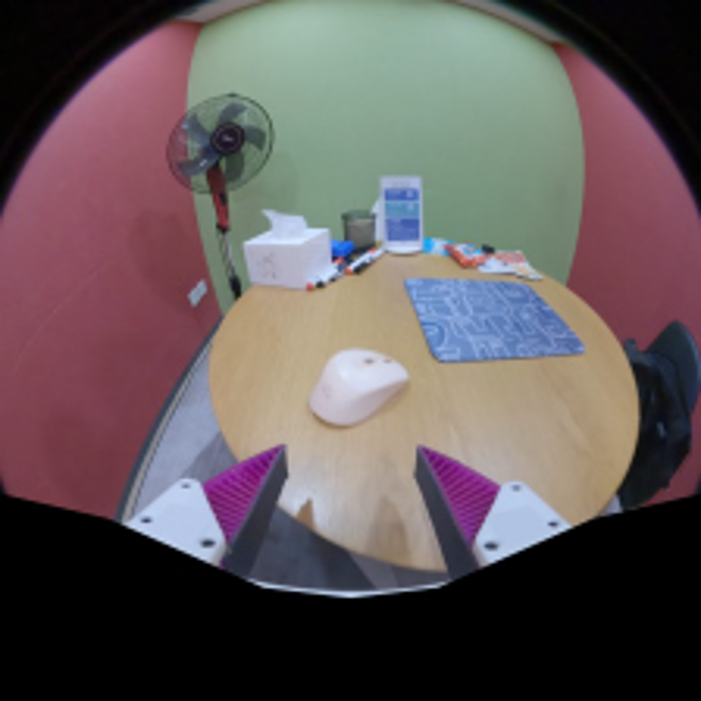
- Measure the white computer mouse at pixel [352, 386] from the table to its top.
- roughly 0.042 m
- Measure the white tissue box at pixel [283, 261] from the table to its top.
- roughly 0.093 m
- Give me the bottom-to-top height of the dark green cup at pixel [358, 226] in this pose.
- roughly 0.095 m
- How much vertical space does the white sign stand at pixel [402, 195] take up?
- roughly 0.185 m
